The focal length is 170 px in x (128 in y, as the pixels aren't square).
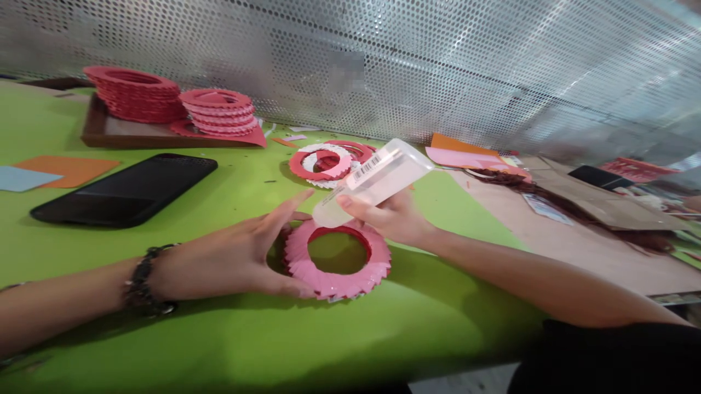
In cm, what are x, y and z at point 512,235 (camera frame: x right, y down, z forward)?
(28.7, 9.0, 29.8)

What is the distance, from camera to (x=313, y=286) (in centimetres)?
13.9

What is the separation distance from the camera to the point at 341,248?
199 millimetres

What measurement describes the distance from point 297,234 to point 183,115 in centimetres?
43.7

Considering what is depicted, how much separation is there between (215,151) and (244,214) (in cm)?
21.8

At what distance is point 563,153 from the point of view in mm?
1111

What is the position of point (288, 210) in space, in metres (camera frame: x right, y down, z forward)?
(-0.053, 0.018, 0.161)

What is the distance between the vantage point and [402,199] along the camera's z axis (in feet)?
0.518

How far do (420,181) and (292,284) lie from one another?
36.8 cm

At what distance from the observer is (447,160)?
1.819ft

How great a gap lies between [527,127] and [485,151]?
65.7 cm

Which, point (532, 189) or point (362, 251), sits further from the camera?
point (532, 189)

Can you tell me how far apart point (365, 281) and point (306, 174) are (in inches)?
8.98

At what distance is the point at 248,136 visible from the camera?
36.7 centimetres

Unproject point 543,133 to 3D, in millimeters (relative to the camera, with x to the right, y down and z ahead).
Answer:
(1175, -491, 1026)

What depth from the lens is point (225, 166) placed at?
0.975 feet

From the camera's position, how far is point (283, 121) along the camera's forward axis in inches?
21.63

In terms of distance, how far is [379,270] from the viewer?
0.534ft

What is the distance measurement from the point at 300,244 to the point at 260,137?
352 mm
